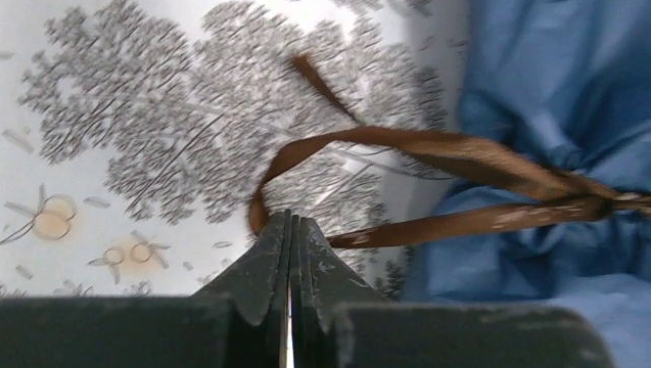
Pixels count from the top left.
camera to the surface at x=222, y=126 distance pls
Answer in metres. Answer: Around 0.15 m.
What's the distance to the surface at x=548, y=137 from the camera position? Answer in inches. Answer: About 6 in from the camera.
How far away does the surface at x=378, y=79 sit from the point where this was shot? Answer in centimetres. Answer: The depth is 17 cm.
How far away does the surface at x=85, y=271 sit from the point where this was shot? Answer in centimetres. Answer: About 15 cm from the camera.
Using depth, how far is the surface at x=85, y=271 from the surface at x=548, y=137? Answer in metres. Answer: approx 0.16 m
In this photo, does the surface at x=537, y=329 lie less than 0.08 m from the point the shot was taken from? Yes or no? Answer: Yes.
